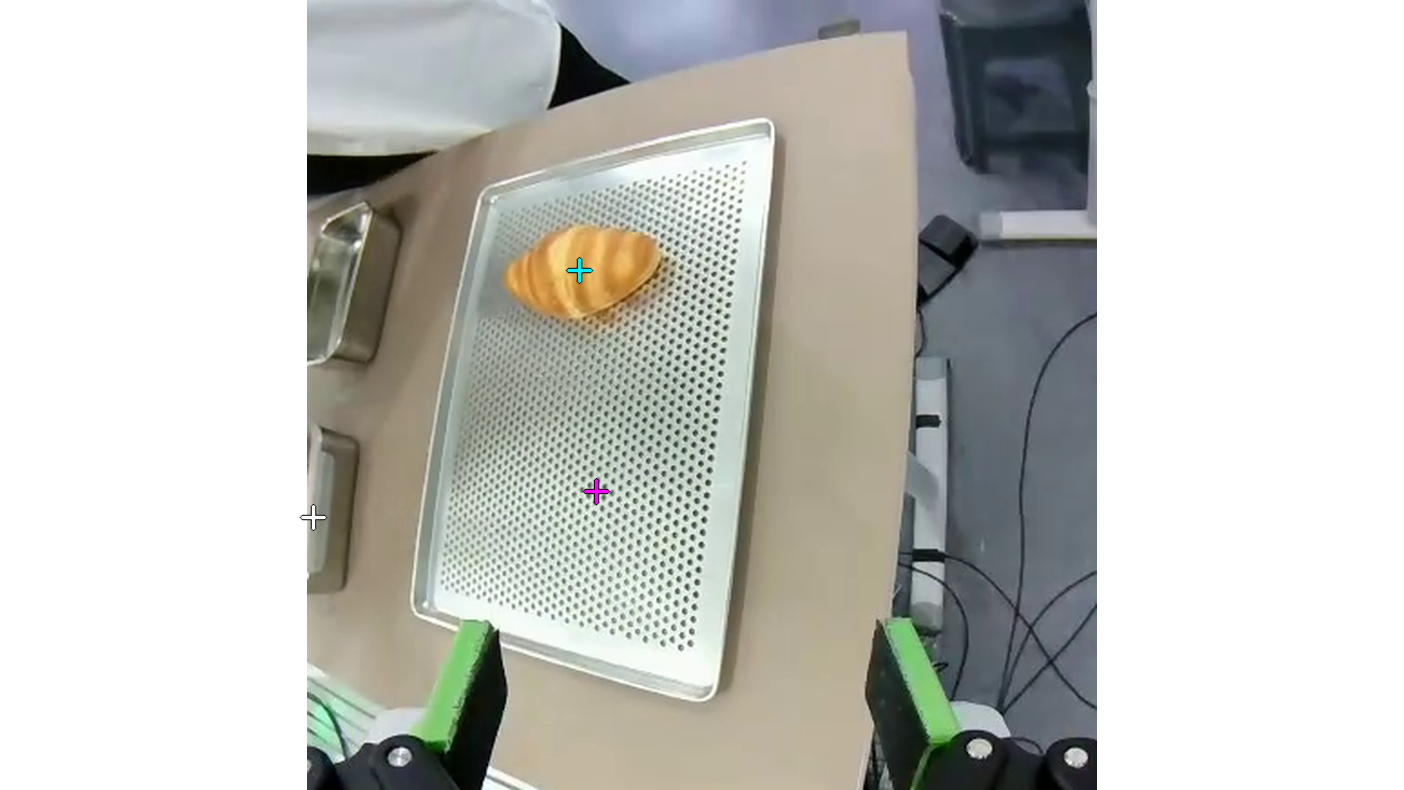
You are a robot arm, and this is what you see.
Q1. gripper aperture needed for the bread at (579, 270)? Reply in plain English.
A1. My estimate is 7.1 cm.

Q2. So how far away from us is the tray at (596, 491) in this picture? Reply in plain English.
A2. Approximately 47.5 cm.

